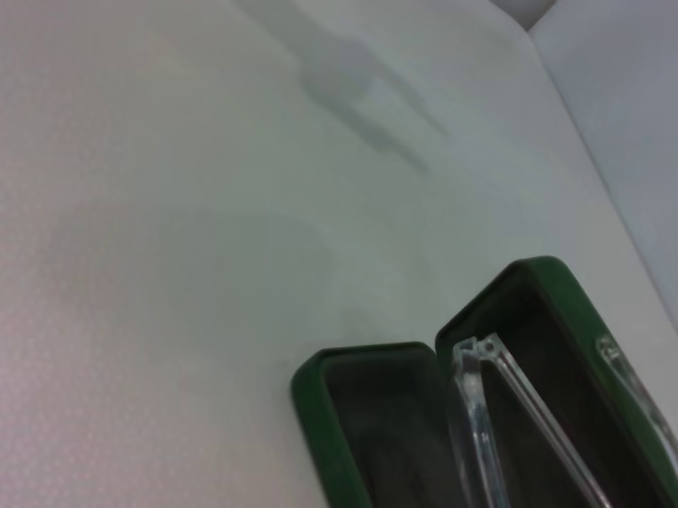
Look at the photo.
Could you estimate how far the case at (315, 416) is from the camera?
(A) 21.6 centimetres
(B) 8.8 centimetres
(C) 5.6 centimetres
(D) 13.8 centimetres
A
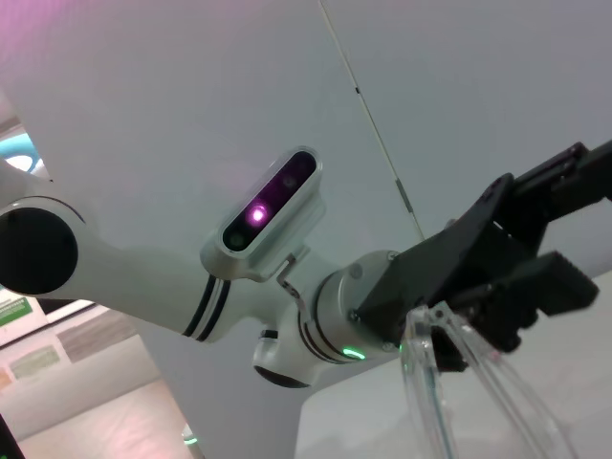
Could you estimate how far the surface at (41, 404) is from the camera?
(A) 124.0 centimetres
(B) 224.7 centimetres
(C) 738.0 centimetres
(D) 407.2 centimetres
D
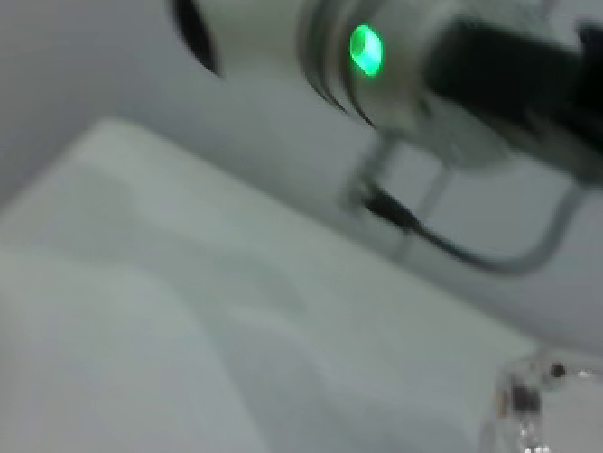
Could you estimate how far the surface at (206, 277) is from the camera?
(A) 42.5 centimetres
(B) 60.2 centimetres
B
